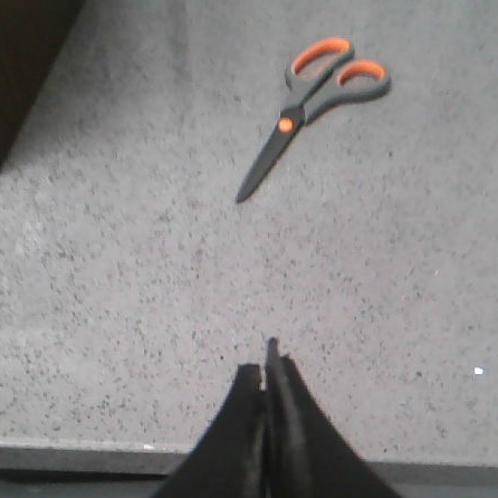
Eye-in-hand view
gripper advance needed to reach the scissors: 35.4 cm.
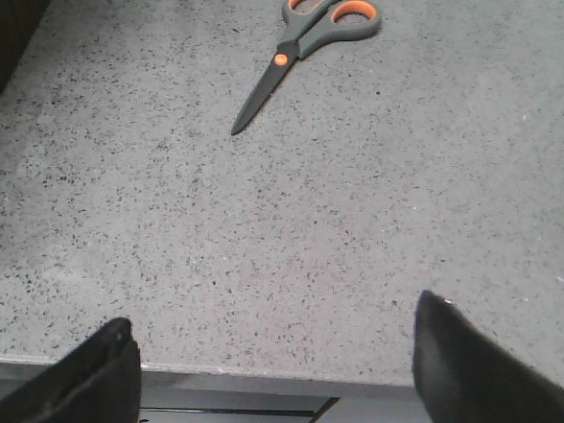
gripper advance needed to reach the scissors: 32.2 cm.
